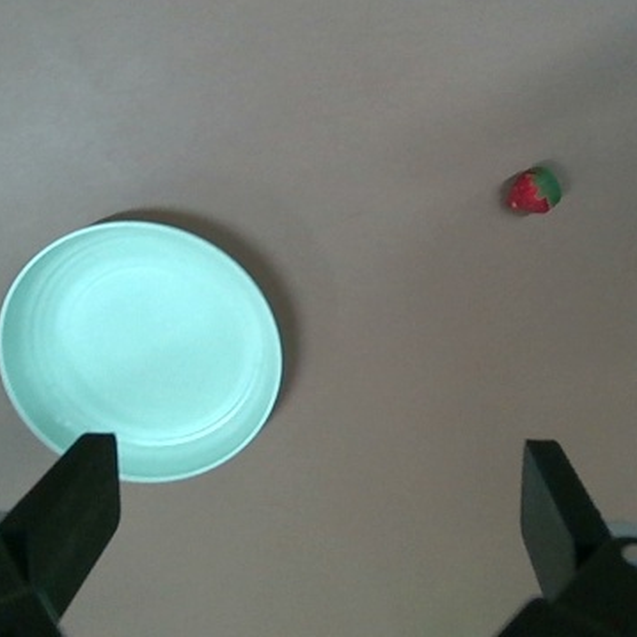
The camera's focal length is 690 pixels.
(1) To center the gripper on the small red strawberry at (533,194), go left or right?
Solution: Right
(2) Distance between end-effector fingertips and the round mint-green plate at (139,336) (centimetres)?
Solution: 36.8cm
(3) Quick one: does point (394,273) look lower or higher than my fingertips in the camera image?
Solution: Higher
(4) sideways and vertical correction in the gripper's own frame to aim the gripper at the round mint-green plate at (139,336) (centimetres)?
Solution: Left by 15.3cm / down by 5.2cm
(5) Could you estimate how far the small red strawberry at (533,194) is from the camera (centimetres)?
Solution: 45.4cm
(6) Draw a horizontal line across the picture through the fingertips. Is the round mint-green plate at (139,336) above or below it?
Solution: Above
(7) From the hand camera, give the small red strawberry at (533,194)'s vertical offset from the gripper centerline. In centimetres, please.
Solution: Up by 5.3cm
